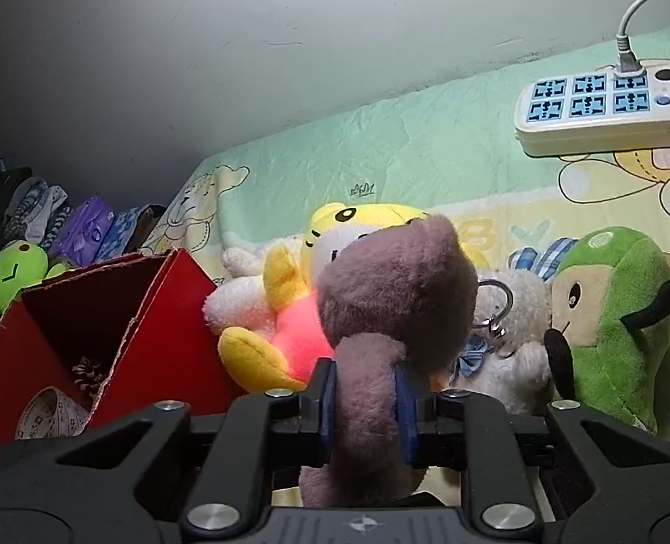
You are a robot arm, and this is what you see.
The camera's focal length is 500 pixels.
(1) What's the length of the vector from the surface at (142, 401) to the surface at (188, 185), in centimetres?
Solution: 54.6
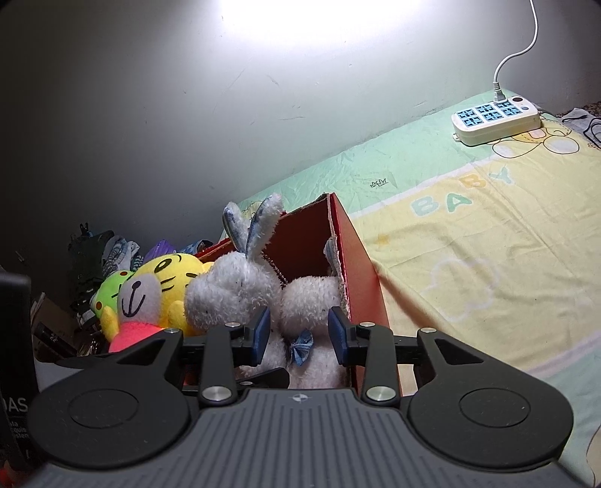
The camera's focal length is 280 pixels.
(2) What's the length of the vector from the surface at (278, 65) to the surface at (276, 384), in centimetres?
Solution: 59.2
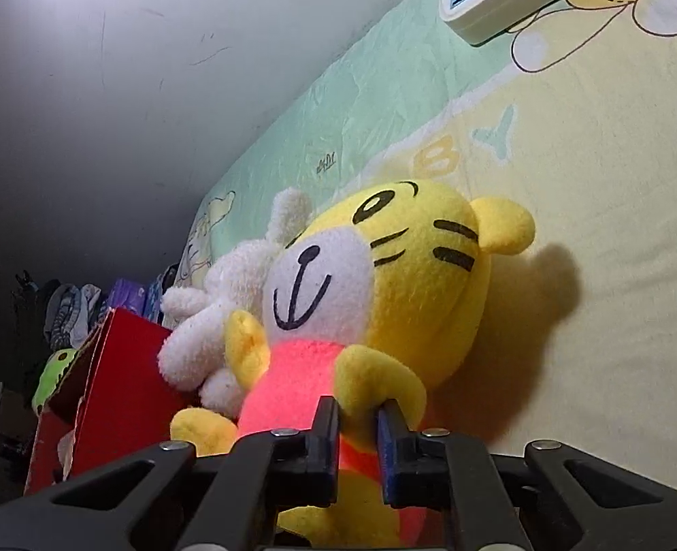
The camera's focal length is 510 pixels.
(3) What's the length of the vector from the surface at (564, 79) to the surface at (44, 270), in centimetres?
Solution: 120.8
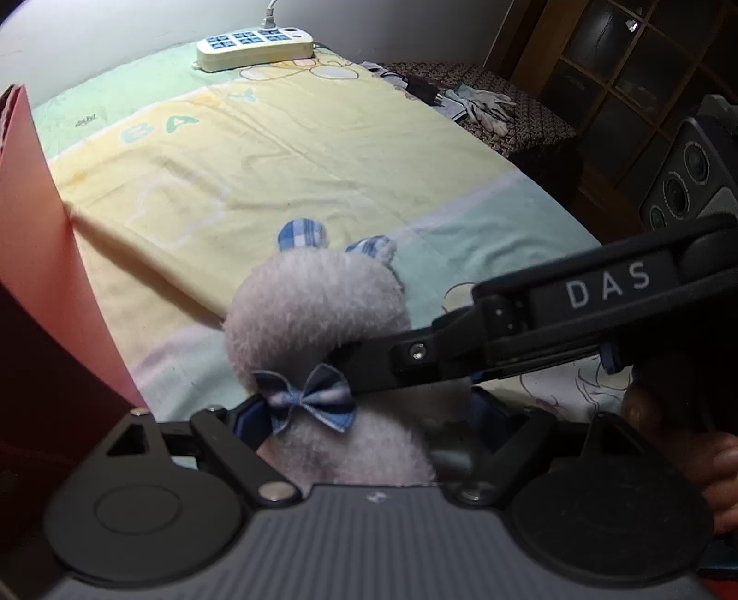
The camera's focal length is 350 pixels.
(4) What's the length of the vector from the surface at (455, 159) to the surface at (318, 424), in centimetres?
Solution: 30.4
